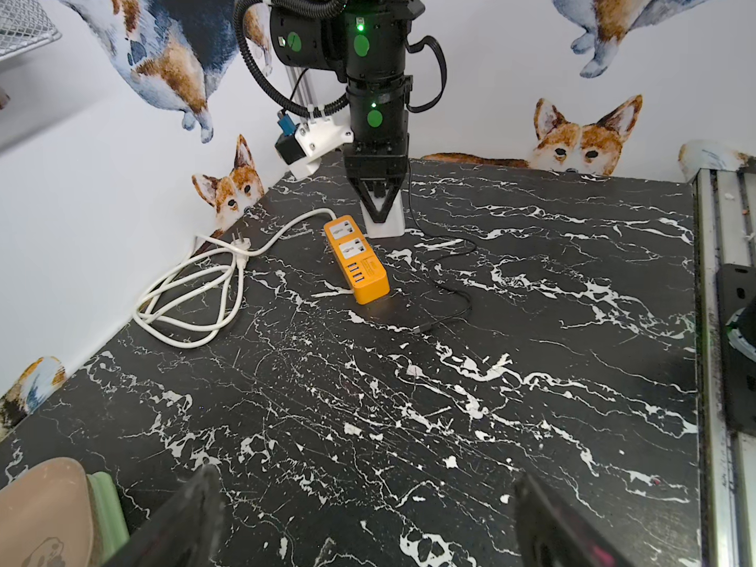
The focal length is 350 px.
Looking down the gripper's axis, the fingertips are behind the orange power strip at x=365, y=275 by 36.9cm.
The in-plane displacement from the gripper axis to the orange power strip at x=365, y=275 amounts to 0.2cm left and 10.6cm down.
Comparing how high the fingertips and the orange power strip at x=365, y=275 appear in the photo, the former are lower.
